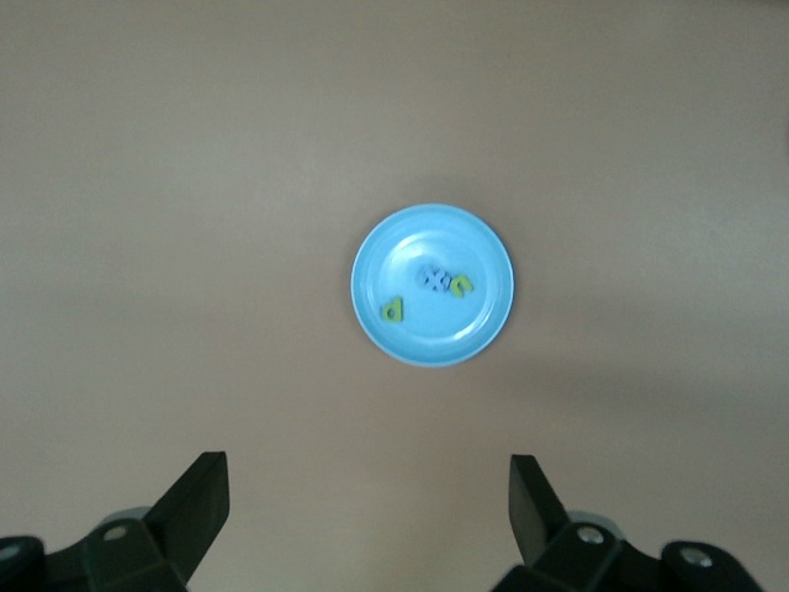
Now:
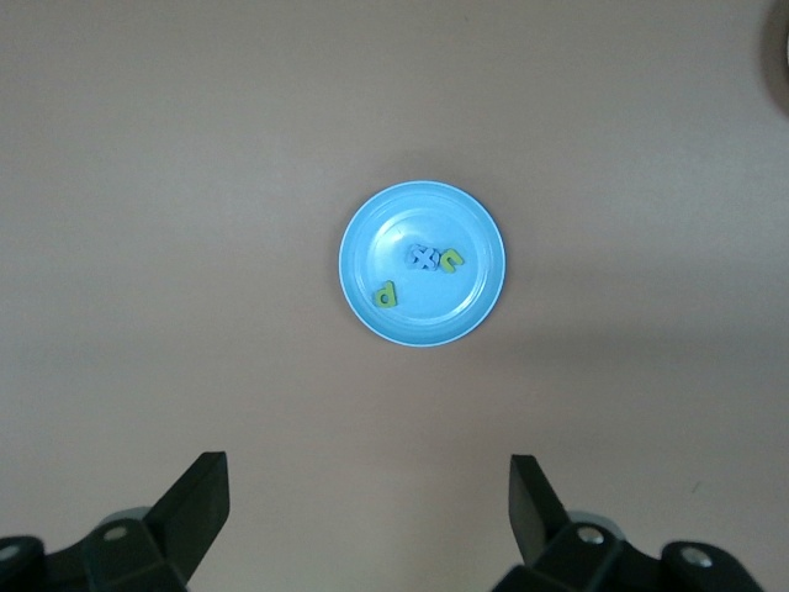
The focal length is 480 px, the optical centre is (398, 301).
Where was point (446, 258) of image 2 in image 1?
[457, 283]
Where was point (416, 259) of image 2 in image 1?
[427, 280]
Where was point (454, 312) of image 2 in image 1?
[457, 336]
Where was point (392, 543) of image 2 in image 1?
[365, 551]
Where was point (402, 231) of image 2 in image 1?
[417, 250]
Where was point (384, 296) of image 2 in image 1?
[390, 311]
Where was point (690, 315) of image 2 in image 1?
[691, 373]
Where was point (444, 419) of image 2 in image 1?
[433, 439]
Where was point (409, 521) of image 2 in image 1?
[385, 532]
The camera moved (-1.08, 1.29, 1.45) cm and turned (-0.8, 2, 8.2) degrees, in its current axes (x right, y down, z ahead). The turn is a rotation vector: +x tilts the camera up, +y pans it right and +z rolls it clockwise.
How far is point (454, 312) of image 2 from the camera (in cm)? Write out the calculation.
In image 1: (457, 336)
Lens distortion: small
Corrected for the turn = (457, 336) rotated by (0.8, -2, -8.2) degrees = (444, 322)
Shift in x = 444 − 454 = -10 px
Pixels from centre = 444 − 398 = 46 px
Depth = (focal length × move right − pixels from centre × move ahead) / shift = (480 × (-1.08) − 46 × 1.45) / (-10) = (-518.4 − 66.7) / (-10) = -585.1 / (-10) = 58.5 cm
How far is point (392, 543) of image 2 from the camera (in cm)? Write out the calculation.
In image 1: (365, 551)
Lens distortion: small
Corrected for the turn = (365, 551) rotated by (0.8, -2, -8.2) degrees = (384, 546)
Shift in x = 384 − 392 = -8 px, too small to triangulate
Depth by eye ≈ 65.4 cm
